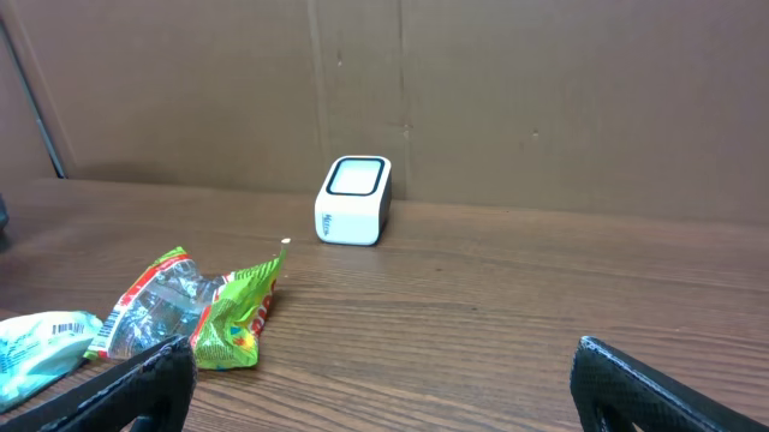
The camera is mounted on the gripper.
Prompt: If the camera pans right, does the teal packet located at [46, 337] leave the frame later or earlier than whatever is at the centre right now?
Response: earlier

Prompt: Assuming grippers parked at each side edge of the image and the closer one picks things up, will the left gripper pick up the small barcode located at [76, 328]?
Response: yes

